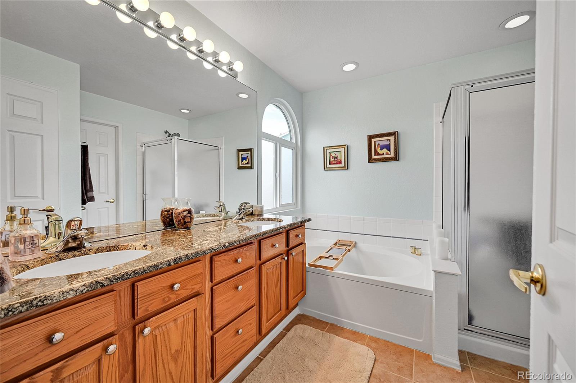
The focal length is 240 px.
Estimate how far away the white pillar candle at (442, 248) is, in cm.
173.6
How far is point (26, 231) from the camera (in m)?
0.898
